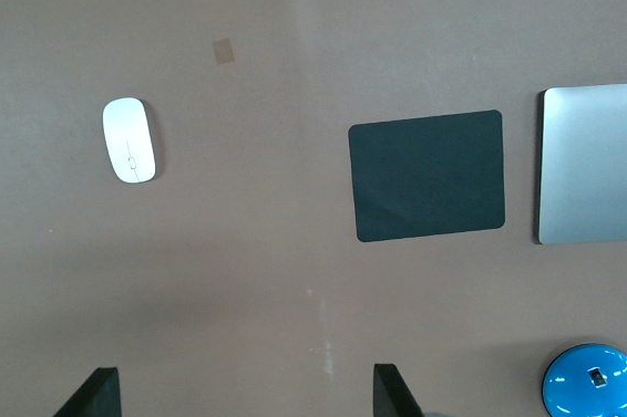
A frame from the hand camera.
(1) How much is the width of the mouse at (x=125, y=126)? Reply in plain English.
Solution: The mouse at (x=125, y=126) has a width of 0.060 m.
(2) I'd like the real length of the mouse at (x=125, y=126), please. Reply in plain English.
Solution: The maximum extent of the mouse at (x=125, y=126) is roughly 0.111 m.
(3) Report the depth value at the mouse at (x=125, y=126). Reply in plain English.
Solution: Seen from the camera, the mouse at (x=125, y=126) lies at a depth of 0.572 m.
